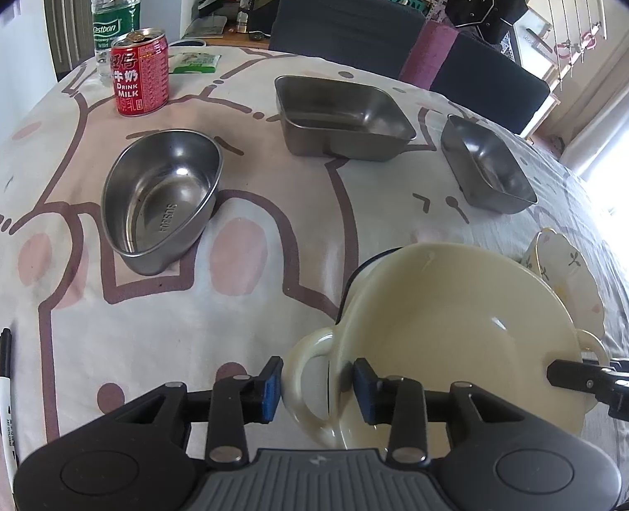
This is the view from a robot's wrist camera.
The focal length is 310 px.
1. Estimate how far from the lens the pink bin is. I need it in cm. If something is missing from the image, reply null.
null
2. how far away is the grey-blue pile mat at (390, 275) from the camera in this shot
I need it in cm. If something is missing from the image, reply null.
null
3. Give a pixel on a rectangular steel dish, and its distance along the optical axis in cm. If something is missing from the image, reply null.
(342, 113), 35.3 cm
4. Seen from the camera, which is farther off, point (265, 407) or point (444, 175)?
point (444, 175)
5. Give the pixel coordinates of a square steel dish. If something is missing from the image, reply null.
(488, 164)
